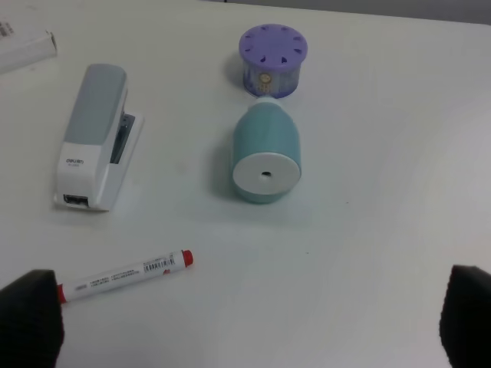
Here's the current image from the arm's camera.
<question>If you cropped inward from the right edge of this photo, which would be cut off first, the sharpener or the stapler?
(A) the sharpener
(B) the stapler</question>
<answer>A</answer>
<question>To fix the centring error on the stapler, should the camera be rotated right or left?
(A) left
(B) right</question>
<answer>A</answer>
